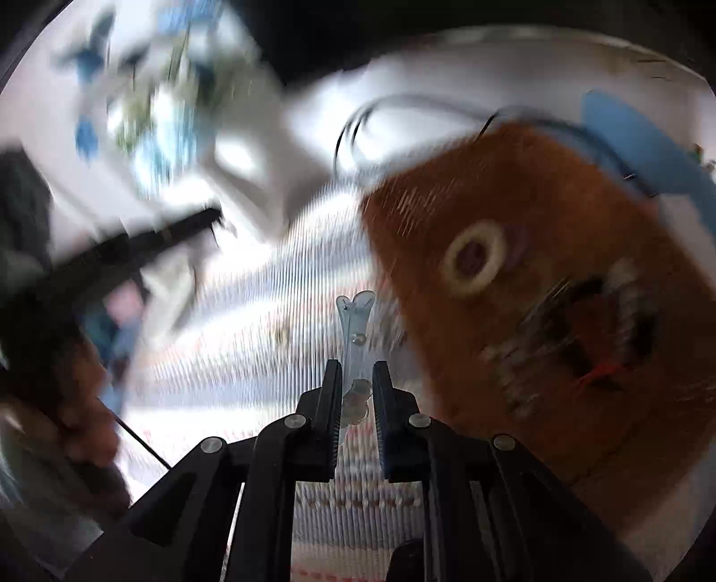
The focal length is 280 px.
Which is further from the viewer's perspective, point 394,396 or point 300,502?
point 300,502

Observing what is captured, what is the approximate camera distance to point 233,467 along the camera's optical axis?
0.063m

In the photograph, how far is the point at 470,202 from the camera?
0.781 ft

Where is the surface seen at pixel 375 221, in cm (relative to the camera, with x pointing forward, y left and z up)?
(21.0, -1.4, 6.1)

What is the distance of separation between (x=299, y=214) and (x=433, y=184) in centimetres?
21.1

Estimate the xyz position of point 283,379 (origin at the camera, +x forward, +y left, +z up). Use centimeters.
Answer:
(24.2, 6.8, -7.4)

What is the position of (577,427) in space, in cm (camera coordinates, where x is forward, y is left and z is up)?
(11.5, -13.7, -7.9)

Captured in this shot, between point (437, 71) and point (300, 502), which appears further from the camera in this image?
point (437, 71)

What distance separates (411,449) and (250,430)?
0.210 metres

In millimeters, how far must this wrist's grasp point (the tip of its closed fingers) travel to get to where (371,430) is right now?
83

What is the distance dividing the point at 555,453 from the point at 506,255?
0.149 meters

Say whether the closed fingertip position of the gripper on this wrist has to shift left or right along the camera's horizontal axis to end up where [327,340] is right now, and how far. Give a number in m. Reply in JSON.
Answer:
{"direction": "left", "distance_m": 0.028}

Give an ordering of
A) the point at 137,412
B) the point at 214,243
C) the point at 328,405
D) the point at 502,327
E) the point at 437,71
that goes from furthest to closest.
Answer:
the point at 214,243, the point at 137,412, the point at 437,71, the point at 502,327, the point at 328,405

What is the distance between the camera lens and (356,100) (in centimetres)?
29.1

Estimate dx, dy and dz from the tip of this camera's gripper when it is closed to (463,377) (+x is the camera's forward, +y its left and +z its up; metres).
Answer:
(0.001, -0.054, -0.003)

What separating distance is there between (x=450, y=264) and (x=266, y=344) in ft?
0.642

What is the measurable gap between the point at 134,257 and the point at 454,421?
0.544 feet

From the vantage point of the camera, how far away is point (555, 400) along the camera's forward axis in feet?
0.429

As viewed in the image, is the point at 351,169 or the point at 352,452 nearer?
the point at 352,452

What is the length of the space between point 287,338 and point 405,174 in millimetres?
190

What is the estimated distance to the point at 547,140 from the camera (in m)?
0.171

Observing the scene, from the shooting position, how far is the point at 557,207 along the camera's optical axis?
0.184 metres

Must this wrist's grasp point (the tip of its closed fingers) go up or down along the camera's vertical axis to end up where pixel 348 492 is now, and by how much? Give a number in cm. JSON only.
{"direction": "down", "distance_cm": 10.4}

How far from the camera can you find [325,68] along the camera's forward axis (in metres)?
0.175

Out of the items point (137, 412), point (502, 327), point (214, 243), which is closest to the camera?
point (502, 327)

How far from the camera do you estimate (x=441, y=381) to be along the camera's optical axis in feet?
0.393

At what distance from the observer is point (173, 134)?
7.31 inches
